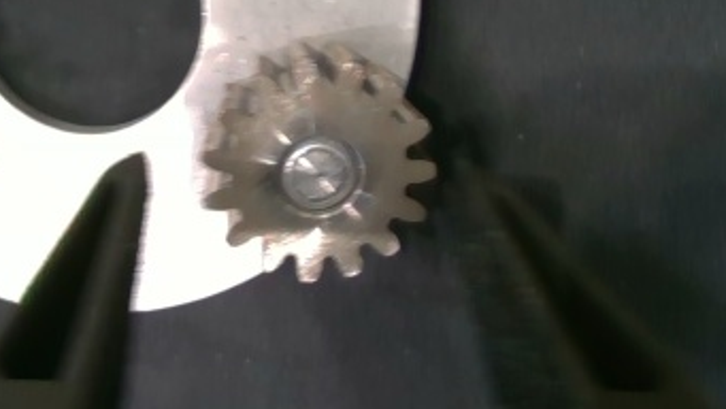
> Is a small ridged gear in the frame?
yes
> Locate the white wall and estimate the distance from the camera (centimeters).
white wall not found
